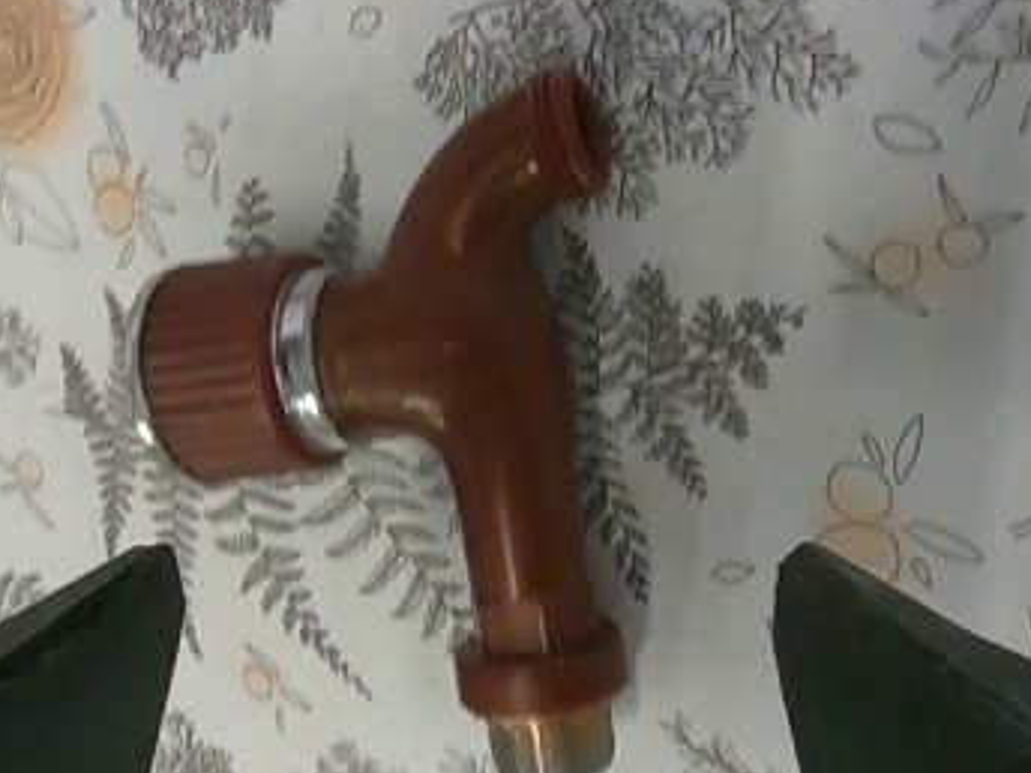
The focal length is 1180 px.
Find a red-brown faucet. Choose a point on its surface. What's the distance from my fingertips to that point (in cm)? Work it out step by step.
Where the fingertips would meet: at (472, 574), depth ≈ 14.9 cm
Red-brown faucet: at (277, 361), depth ≈ 17.9 cm
Forward = object depth − fingertip depth = 17.9 − 14.9 = 3.0 cm
Right of the fingertips ≈ -3.0 cm
Down from the fingertips ≈ -2.9 cm
Straight-line distance = √(forward² + right² + down²) = √(3.0² + (-3.0)² + (-2.9)²) = 5.1 cm
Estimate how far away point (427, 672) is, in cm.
21.8
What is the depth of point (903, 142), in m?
0.16
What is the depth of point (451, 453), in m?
0.18
